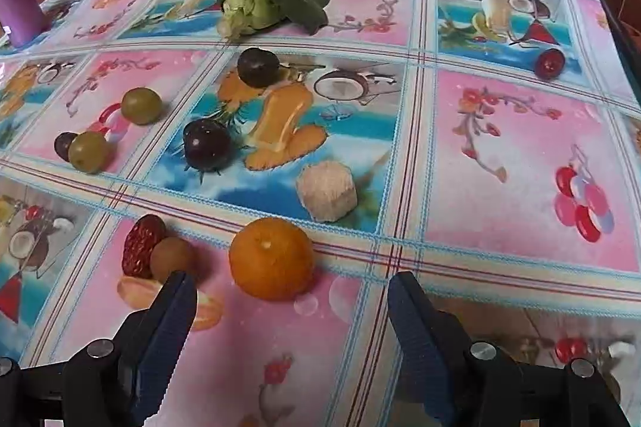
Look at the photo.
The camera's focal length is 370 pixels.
Suppose you trimmed away the left half of the picture. Would most of the purple bottle at pixel x=21, y=21 remain?
no
By the rule that equal-sized things look smaller with distance, which of two equal-sized objects at these positions would seem smallest, the orange at pixel x=269, y=255 or the purple bottle at pixel x=21, y=21?
the purple bottle
Sorting the red fruit at pixel x=147, y=231 and the purple bottle at pixel x=21, y=21 by pixel x in descending order, which comes first, the purple bottle at pixel x=21, y=21 or the red fruit at pixel x=147, y=231?
the red fruit
If the box drawn around the orange at pixel x=269, y=255 is expanded until it covers the red fruit at pixel x=147, y=231 too, which vertical edge of the box stays where it was, the left or right one?
right
Would it be a mistake to say the red fruit at pixel x=147, y=231 is farther from the camera than the purple bottle at pixel x=21, y=21?
yes
Sorting the orange at pixel x=269, y=255 and the purple bottle at pixel x=21, y=21 by pixel row counted from the top, largest first, which ends up first in the list: the purple bottle at pixel x=21, y=21 or the orange at pixel x=269, y=255?
the orange
